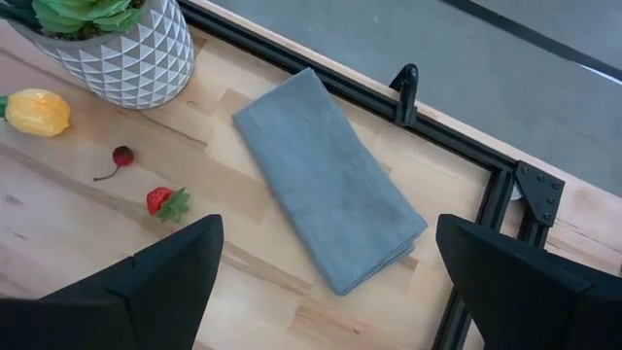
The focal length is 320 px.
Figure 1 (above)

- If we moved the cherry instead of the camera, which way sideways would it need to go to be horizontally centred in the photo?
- Right.
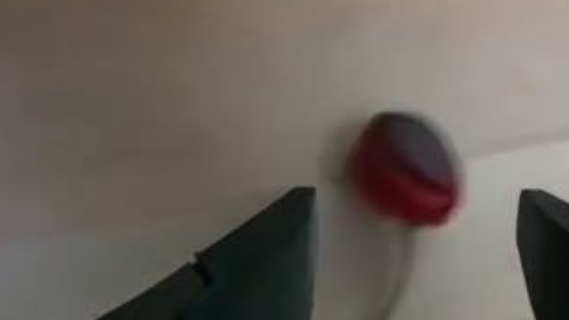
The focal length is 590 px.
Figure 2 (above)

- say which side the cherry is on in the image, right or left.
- Right.
